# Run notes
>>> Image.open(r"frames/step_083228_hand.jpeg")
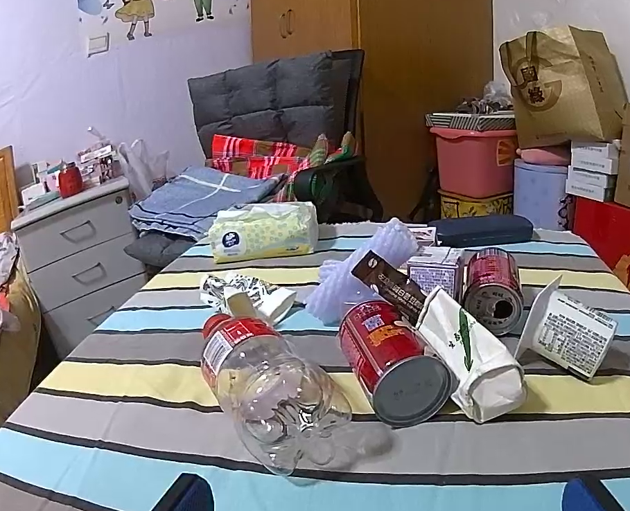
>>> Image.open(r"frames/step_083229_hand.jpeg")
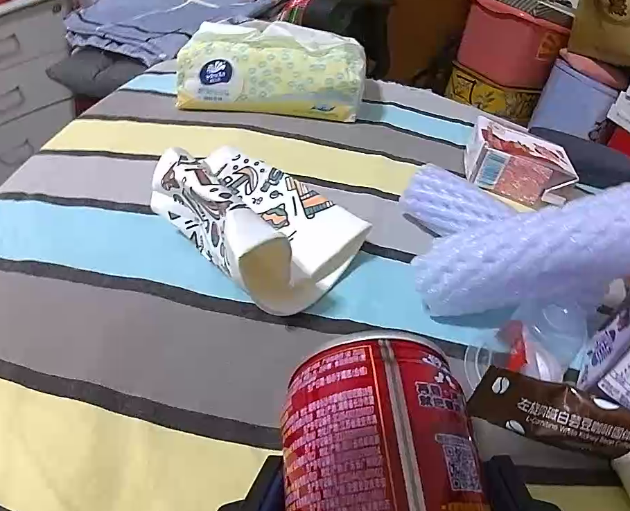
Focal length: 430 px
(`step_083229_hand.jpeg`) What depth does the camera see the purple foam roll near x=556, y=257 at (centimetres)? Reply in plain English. Seen from the camera, the purple foam roll near x=556, y=257 lies at a depth of 12.1 centimetres.
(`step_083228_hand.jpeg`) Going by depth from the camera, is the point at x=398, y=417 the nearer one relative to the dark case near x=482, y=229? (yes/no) Yes.
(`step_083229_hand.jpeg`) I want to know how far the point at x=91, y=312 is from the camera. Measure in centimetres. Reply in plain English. The depth of the point at x=91, y=312 is 14.9 centimetres.
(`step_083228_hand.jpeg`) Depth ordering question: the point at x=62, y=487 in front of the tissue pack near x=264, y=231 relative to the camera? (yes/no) Yes.
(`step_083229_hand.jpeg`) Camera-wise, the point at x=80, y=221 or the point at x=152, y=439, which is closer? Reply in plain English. Between the point at x=80, y=221 and the point at x=152, y=439, the one that comes first in depth is the point at x=152, y=439.
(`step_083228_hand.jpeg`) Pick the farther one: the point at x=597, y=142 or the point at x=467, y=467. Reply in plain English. In terms of distance to the camera, between the point at x=597, y=142 and the point at x=467, y=467 the larger belongs to the point at x=597, y=142.
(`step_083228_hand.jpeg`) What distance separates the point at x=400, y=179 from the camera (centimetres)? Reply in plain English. The distance from the camera to the point at x=400, y=179 is 122.3 centimetres.
